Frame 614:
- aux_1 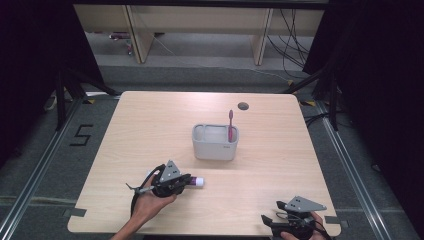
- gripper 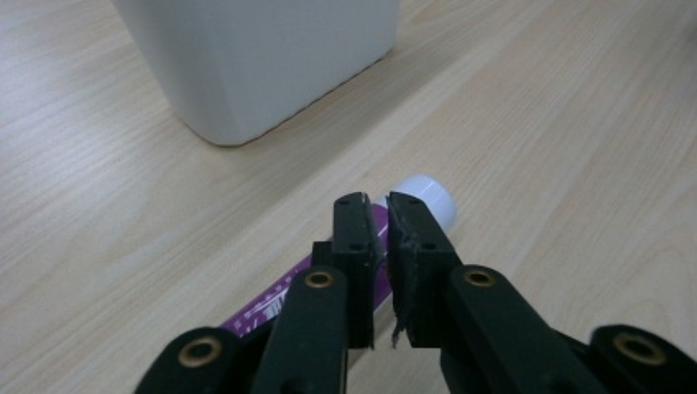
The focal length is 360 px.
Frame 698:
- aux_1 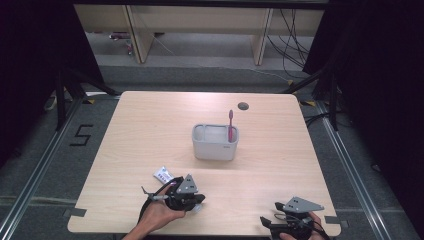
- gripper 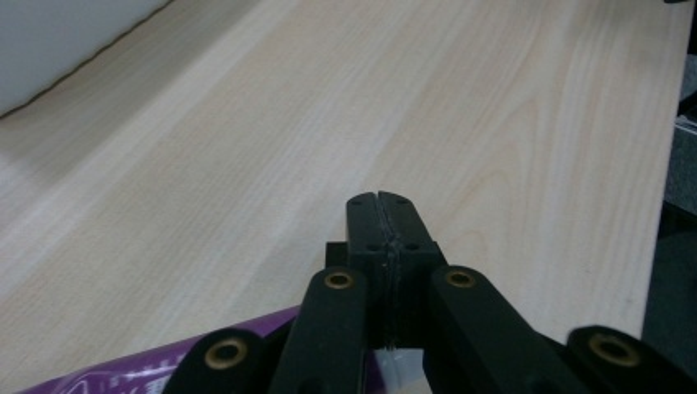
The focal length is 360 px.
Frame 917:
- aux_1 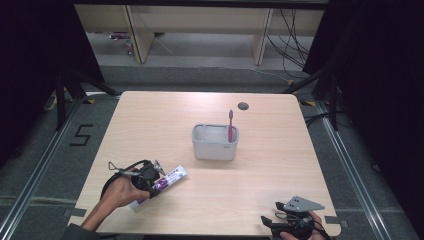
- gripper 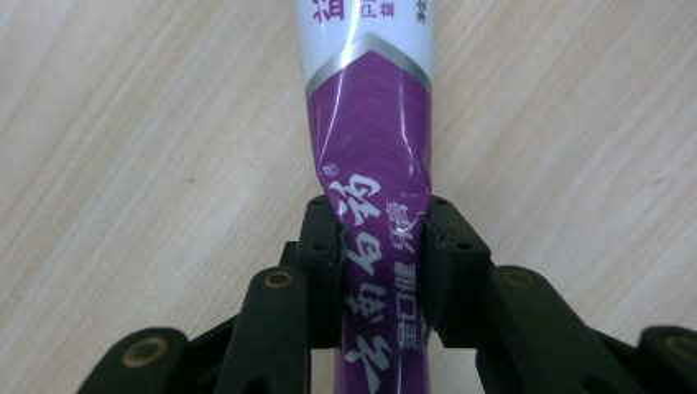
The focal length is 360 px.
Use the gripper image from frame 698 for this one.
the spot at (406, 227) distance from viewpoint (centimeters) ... 8.8
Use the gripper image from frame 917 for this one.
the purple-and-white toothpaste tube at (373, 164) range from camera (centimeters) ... 8.1
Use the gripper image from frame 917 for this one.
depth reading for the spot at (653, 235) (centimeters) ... 11.8
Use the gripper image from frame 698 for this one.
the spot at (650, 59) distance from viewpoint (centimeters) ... 18.7
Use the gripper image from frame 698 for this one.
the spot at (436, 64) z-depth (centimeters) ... 17.6
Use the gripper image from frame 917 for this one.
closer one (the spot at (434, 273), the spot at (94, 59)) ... spot at (434, 273)
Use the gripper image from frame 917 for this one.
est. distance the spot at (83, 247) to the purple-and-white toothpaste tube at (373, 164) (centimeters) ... 11.3
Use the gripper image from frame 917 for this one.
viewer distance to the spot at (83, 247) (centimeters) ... 12.6
